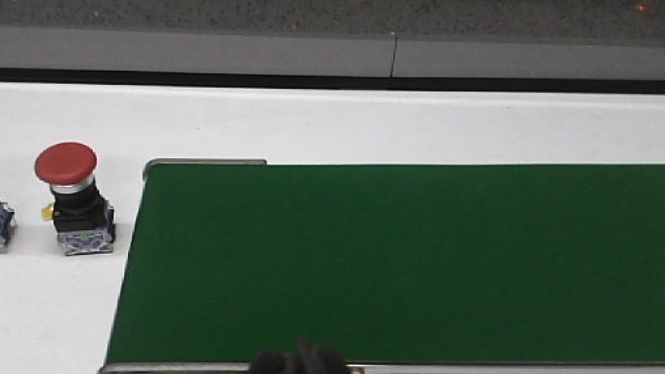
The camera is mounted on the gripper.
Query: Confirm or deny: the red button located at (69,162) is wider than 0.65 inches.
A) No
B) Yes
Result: B
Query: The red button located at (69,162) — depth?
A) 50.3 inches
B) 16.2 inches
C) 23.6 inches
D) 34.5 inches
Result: B
